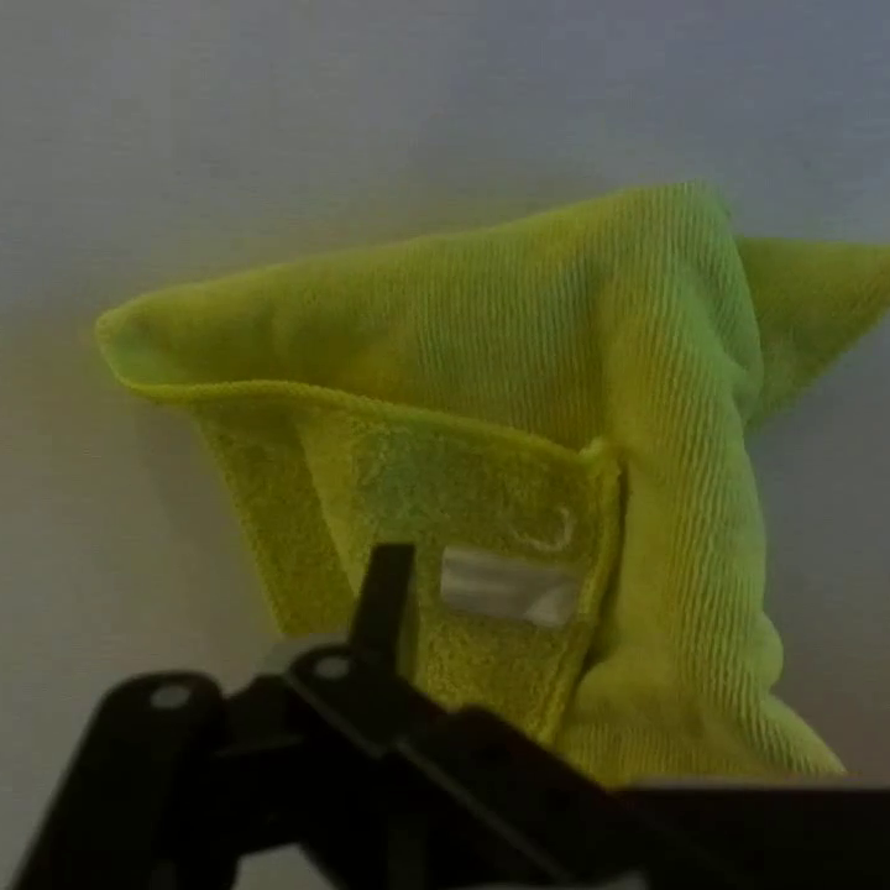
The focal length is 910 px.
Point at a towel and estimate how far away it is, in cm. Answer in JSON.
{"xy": [464, 315], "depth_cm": 24.7}
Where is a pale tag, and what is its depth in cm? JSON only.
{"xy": [498, 589], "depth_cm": 26.7}
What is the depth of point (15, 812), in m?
0.362
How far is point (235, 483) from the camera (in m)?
0.288
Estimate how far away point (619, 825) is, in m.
0.080
